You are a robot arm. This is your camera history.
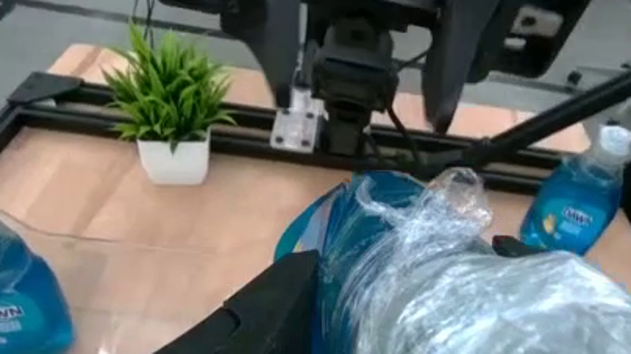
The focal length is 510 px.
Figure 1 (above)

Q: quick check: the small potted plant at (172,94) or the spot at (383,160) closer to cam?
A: The small potted plant at (172,94)
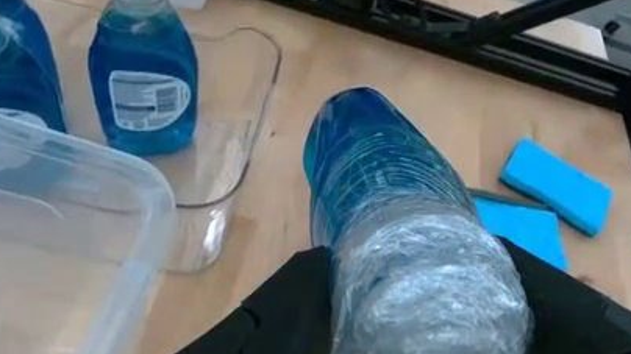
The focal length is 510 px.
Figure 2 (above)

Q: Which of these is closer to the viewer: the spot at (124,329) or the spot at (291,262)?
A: The spot at (291,262)
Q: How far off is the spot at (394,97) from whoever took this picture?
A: Around 20.5 inches
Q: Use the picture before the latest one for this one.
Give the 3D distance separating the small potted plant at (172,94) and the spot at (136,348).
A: Around 8.7 inches
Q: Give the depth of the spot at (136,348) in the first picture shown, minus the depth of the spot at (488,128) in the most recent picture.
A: -4.0 inches
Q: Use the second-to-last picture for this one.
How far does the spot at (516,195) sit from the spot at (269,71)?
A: Around 19.6 inches
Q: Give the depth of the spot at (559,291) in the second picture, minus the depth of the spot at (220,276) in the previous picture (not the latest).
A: -15.7 inches
